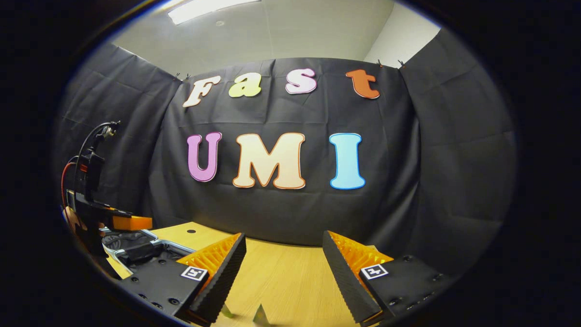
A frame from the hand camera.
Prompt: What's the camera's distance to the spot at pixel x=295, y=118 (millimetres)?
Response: 811mm.

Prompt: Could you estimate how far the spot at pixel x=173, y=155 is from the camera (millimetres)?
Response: 868mm.

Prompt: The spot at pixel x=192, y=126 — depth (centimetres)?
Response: 88.6cm.

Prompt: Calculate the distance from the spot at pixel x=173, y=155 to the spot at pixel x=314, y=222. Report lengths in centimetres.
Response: 103.1cm.

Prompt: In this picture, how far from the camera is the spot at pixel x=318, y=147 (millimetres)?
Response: 764mm.

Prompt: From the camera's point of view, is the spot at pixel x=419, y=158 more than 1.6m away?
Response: No.

